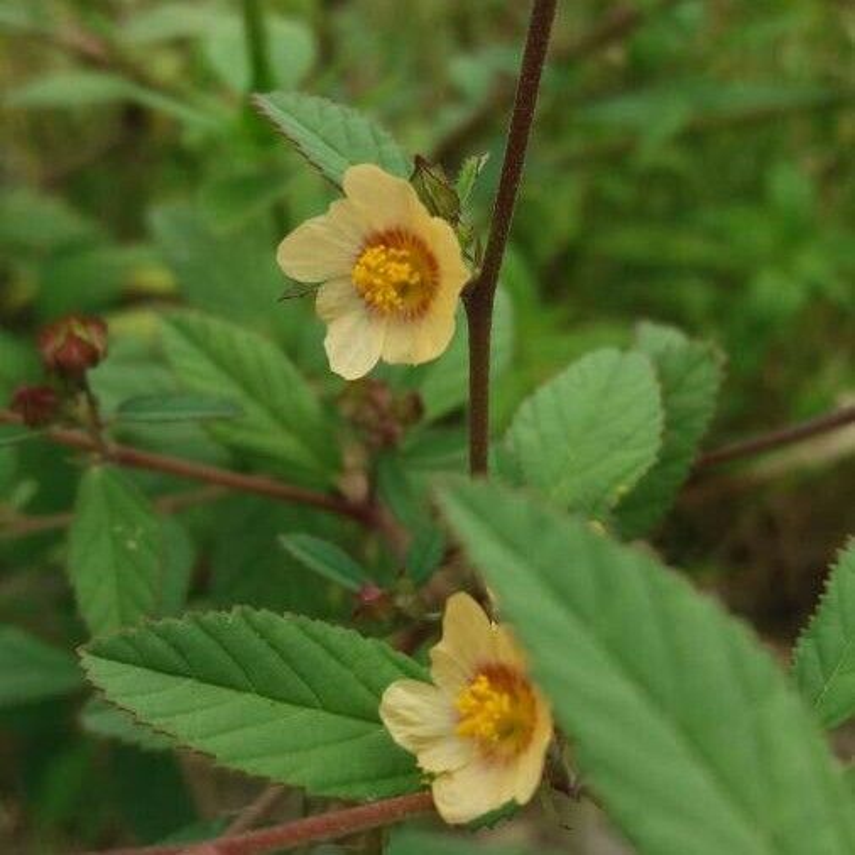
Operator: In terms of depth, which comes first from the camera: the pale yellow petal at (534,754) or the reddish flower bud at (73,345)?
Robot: the pale yellow petal
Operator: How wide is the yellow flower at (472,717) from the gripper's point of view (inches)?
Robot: 0.7 in
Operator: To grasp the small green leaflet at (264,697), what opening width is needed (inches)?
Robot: 0.5 in
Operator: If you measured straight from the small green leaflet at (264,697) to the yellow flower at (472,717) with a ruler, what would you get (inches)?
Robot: 0.8 in
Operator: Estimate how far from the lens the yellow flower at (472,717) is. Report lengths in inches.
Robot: 7.2 in
